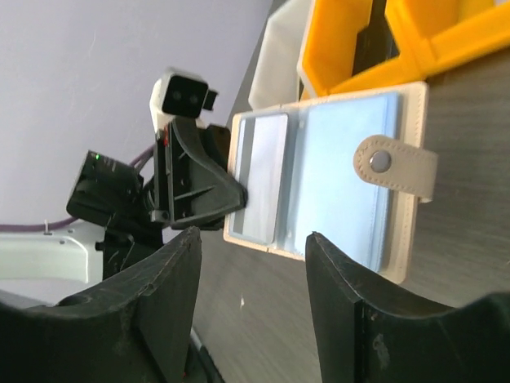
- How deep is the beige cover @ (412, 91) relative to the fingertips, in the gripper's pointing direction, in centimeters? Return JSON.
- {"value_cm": 7.2}
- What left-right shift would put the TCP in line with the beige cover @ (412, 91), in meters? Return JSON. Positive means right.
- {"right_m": 0.080}
